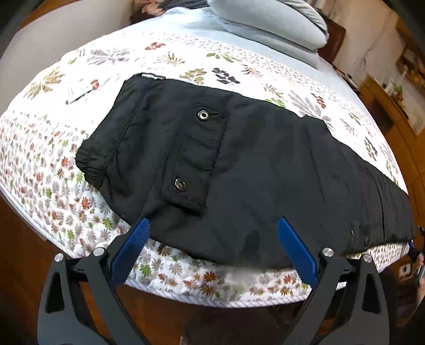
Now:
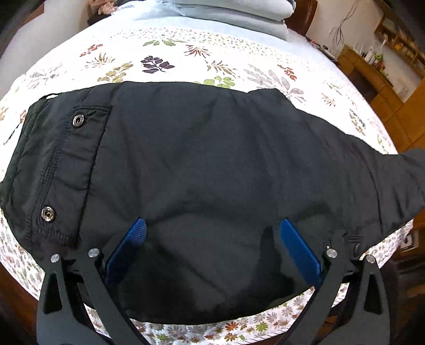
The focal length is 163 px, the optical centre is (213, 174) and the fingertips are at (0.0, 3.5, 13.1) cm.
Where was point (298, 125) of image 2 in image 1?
[333, 150]
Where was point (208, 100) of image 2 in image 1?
[289, 122]
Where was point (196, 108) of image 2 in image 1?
[282, 127]
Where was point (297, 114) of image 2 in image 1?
[333, 141]
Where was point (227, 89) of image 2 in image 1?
[296, 115]
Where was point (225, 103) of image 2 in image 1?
[298, 126]
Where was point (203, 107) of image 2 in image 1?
[286, 126]
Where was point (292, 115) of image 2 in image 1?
[330, 141]
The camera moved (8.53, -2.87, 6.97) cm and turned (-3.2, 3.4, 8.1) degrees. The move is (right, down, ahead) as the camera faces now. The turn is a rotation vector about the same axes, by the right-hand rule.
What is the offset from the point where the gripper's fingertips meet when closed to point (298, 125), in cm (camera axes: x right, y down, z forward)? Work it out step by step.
In image 1: (333, 150)
Lens distortion: too large to triangulate
Depth ~ 16.8 cm
Right of the camera ~ 10.0 cm
Down from the camera ~ -5.8 cm
Offset = (right, down, depth) - fingertips = (10.0, -5.8, 16.8) - (0.0, 3.5, 13.1) = (10.0, -9.3, 3.7) cm
Would closing now pinch that exact spot? no
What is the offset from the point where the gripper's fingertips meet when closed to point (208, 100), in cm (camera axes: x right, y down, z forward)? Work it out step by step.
In image 1: (289, 122)
Lens distortion: too large to triangulate
Depth ~ 14.9 cm
Right of the camera ~ -0.5 cm
Down from the camera ~ -7.3 cm
Offset = (right, down, depth) - fingertips = (-0.5, -7.3, 14.9) - (0.0, 3.5, 13.1) = (-0.5, -10.8, 1.8) cm
Would closing now pinch that exact spot? no
